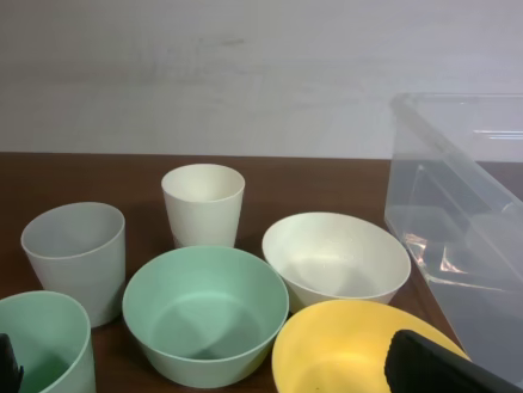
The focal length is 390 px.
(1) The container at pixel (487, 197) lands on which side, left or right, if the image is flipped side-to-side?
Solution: left
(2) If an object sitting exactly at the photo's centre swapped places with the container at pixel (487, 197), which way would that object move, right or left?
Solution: right
